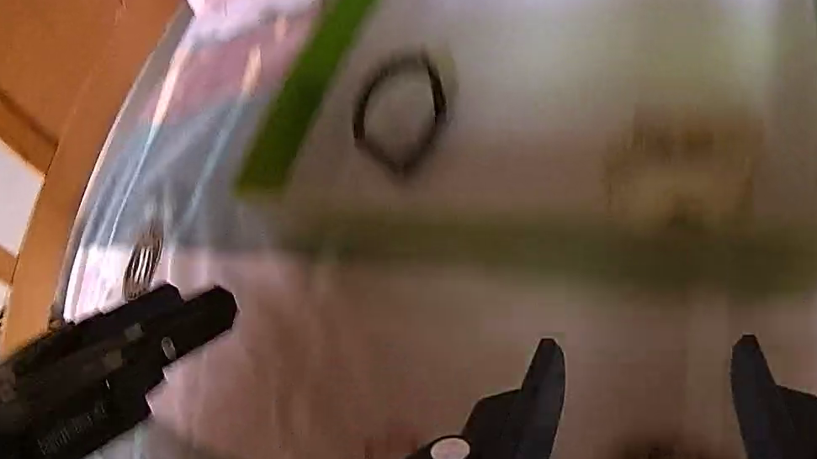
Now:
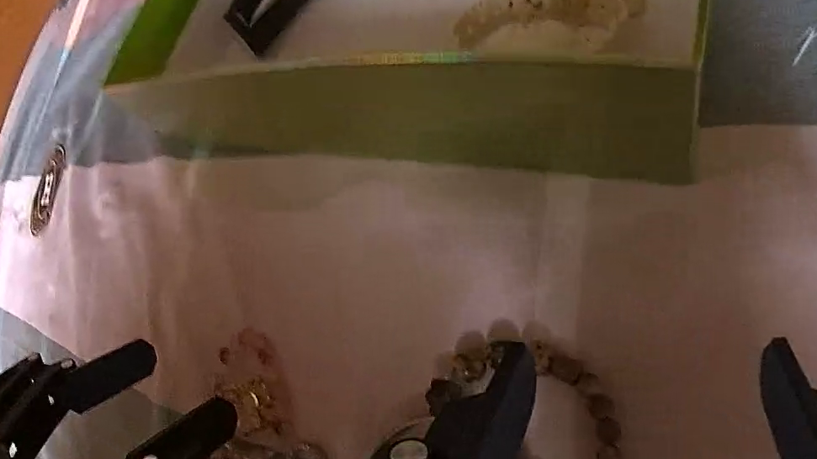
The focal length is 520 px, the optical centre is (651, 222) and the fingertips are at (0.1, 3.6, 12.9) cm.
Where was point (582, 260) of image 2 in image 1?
[723, 374]
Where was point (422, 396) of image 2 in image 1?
out of view
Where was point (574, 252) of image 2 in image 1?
[716, 368]
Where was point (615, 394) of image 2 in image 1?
out of view
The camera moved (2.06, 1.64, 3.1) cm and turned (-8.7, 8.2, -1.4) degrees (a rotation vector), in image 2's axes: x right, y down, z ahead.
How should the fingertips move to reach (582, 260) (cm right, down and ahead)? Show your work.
Match in image 1: (723, 374)
Lens distortion: small
Corrected for the turn = (723, 374) rotated by (8.7, -8.2, 1.4) degrees = (644, 291)
Shift in x = 644 - 582 = 62 px
Pixels from centre = 644 - 651 = -7 px
Depth = (focal length × move right - pixels from centre × move ahead) / shift = (520 × 2.06 - (-7) × 3.1) / 62 = (1071.2 - (-21.7)) / 62 = 1092.9 / 62 = 17.6 cm
Right of the camera = (x - centre x) × depth / focal length = (582 - 651) × 17.6 / 520 = -2.3 cm
Down from the camera = (y - centre y) × depth / focal length = (260 - 222) × 17.6 / 520 = 1.3 cm
From the fingertips = (right, down, depth) - fingertips = (-2.3, 1.3, 17.6) - (0.1, 3.6, 12.9) = (-2.4, -2.3, 4.7) cm
Between the fingers? no
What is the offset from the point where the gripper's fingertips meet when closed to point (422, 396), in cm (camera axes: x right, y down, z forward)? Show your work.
Match in image 1: out of view, so can't triangulate
Depth ≈ 15.8 cm
Right of the camera ≈ -7.8 cm
Down from the camera ≈ 6.0 cm
From the fingertips = (right, down, depth) - fingertips = (-7.8, 6.0, 15.8) - (0.1, 3.6, 12.9) = (-7.9, 2.4, 2.9) cm
Between the fingers? no
